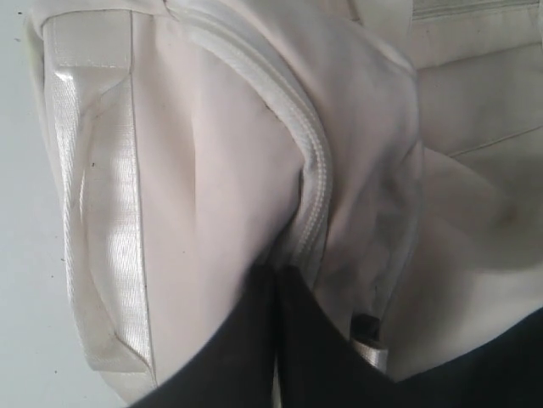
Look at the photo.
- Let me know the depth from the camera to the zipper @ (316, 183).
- Estimated at 12.5 cm.
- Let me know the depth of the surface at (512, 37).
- Estimated at 30.7 cm.
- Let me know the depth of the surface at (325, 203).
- Estimated at 12.6 cm.
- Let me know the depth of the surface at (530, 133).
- Estimated at 30.8 cm.
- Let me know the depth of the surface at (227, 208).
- Estimated at 13.0 cm.
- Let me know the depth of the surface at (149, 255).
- Estimated at 19.5 cm.
